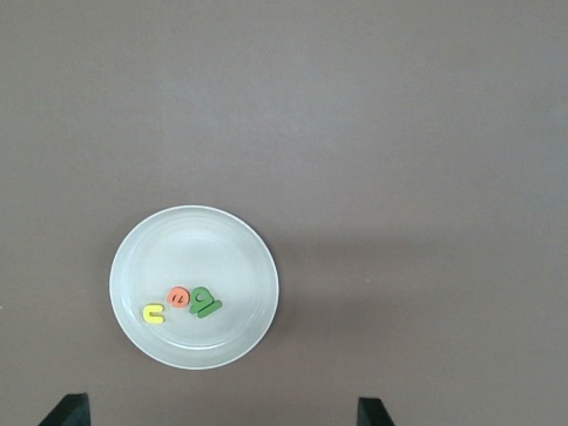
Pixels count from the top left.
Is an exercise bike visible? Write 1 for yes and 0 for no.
0
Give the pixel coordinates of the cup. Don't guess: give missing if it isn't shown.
missing
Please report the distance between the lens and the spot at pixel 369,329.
55.9 centimetres
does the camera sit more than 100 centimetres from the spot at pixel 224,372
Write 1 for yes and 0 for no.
0
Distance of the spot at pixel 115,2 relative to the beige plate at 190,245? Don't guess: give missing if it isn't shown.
29.0 centimetres
